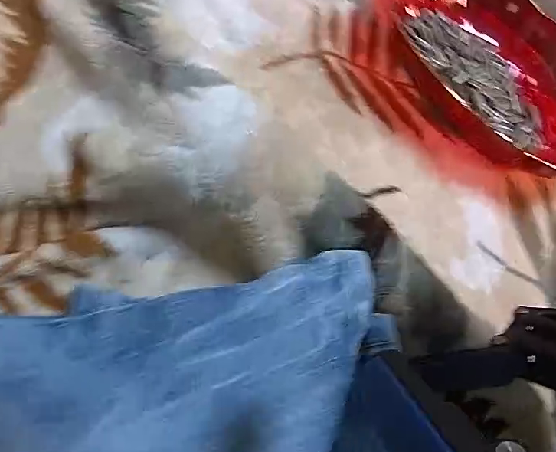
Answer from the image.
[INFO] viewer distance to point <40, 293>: 7 inches
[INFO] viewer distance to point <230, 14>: 12 inches
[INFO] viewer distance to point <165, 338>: 6 inches
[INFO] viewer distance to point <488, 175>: 11 inches
